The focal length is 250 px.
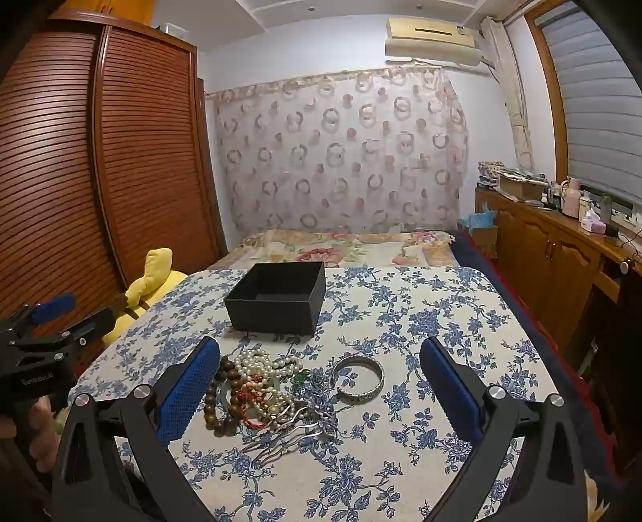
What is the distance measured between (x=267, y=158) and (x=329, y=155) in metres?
0.577

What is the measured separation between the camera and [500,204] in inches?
58.14

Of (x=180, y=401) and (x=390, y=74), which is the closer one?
(x=180, y=401)

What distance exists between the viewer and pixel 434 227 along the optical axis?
2094mm

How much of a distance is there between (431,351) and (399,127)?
2217 millimetres

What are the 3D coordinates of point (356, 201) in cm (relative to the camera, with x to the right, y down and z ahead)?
(33.4, -62.3, 214.9)

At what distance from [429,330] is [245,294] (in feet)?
0.963

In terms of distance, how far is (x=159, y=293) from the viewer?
0.671 m

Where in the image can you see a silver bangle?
(359, 380)

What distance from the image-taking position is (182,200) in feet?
3.710

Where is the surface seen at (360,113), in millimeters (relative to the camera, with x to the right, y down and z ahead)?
(349, -1365, 1804)

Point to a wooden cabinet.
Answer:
[562,245]

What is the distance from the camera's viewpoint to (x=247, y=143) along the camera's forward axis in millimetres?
2047

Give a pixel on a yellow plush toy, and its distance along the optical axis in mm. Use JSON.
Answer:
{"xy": [155, 281], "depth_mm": 655}

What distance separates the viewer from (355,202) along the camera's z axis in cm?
215.9

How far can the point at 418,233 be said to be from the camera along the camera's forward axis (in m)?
1.460

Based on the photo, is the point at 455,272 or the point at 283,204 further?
the point at 283,204

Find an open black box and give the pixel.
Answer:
[277, 299]

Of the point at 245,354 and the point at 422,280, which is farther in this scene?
the point at 422,280

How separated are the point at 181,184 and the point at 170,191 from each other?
11.0 cm

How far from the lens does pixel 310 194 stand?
218.2 cm
